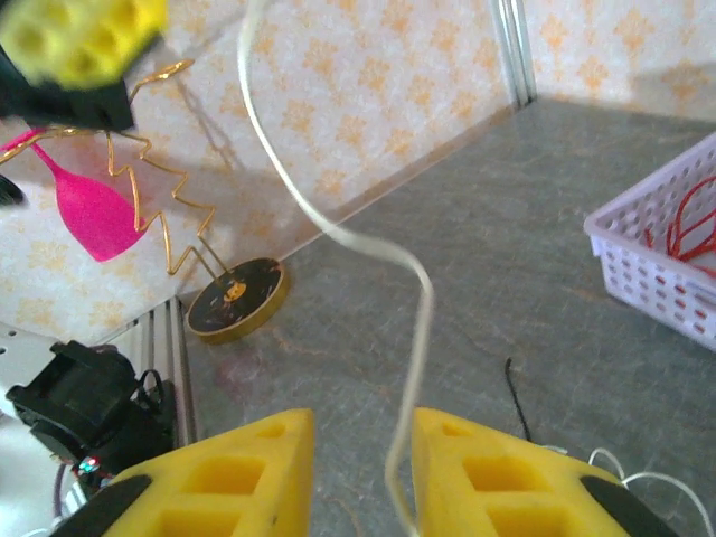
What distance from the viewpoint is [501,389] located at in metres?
0.366

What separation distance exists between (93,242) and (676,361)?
2.083 feet

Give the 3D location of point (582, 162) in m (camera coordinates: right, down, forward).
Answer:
(0.286, -0.133, 0.566)

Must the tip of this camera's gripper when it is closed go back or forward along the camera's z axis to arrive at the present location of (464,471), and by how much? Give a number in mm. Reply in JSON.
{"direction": "back", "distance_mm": 28}

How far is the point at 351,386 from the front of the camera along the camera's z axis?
433mm

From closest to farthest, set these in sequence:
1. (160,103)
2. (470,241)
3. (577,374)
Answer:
1. (577,374)
2. (470,241)
3. (160,103)

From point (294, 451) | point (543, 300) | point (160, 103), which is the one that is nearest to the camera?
point (294, 451)

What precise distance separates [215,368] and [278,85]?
1.376 ft

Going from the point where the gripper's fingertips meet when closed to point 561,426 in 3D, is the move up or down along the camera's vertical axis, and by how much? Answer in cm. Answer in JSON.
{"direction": "down", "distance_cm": 8.6}

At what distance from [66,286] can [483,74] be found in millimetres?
777

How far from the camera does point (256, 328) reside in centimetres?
57.0

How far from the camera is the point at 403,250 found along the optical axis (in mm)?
575

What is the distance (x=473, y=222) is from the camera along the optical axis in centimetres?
56.0

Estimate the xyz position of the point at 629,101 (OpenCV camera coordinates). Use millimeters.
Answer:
(393, -241, 638)

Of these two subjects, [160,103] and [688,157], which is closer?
[688,157]

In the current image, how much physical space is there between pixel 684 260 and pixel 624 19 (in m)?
0.391

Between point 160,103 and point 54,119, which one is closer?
point 54,119

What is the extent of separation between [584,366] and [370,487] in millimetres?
198

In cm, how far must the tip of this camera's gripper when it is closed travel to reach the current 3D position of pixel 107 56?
14.5

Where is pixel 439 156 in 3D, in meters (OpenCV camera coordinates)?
(0.143, -0.203, 0.816)

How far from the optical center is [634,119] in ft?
1.955

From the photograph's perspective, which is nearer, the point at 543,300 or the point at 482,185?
the point at 543,300

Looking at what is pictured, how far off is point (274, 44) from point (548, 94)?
1.566ft

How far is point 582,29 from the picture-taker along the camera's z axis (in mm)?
649

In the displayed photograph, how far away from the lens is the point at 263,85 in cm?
64.9

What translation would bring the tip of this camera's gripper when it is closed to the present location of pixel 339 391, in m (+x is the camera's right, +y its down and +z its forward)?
(-0.023, 0.090, 0.342)

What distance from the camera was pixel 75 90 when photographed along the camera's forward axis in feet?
0.502
